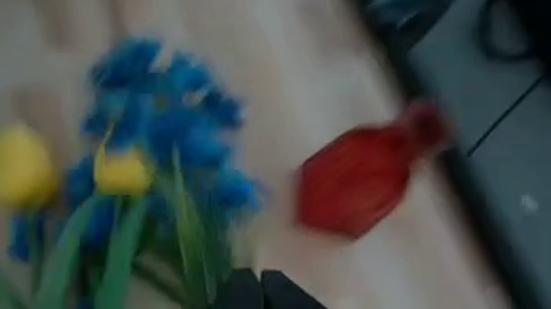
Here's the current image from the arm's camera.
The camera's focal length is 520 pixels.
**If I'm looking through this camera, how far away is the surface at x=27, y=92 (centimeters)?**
About 32.8 cm from the camera.

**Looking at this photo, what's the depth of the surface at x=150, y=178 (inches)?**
Its depth is about 9.8 in.

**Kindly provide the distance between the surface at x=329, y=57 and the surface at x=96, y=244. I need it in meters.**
Estimated: 0.283 m.

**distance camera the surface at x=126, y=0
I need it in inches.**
About 15.8 in from the camera.

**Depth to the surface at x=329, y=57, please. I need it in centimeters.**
Roughly 46.3 cm.

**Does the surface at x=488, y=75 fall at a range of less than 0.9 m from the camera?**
no

